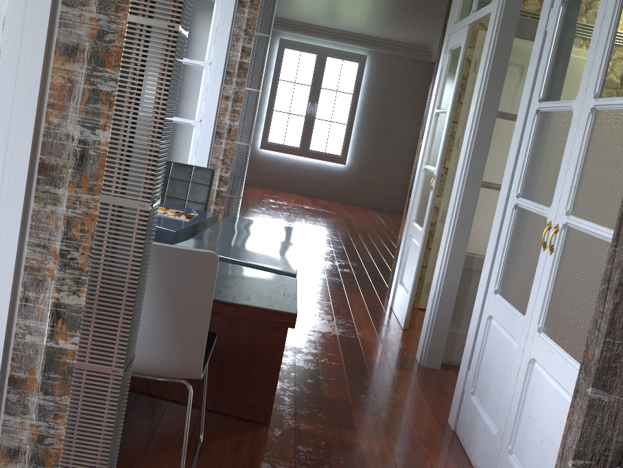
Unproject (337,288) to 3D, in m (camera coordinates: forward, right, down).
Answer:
(5.21, 0.22, 0.46)

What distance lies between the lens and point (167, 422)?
2603 mm

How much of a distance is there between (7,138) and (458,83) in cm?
335

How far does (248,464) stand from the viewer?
2427 millimetres

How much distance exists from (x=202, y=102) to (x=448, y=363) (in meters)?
2.49

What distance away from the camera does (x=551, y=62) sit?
261cm

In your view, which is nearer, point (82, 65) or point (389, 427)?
point (82, 65)

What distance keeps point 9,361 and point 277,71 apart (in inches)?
380

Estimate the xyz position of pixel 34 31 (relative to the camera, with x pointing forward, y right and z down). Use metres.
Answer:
(1.32, -0.61, -0.45)

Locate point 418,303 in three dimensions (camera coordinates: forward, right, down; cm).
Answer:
(507, 88, 57)

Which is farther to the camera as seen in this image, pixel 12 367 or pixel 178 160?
pixel 178 160

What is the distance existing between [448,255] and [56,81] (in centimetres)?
278

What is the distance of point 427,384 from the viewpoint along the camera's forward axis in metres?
3.54

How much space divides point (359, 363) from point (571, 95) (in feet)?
6.49

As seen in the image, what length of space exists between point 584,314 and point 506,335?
0.62m

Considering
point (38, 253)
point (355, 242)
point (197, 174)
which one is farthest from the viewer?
point (355, 242)

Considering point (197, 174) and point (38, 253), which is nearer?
point (38, 253)

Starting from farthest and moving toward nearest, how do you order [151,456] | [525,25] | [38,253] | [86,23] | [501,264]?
[525,25], [501,264], [151,456], [38,253], [86,23]

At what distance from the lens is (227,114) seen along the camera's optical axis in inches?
173

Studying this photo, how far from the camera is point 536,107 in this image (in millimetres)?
2664

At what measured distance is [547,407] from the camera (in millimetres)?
2181

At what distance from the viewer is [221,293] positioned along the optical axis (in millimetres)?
2265

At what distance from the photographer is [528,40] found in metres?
3.56
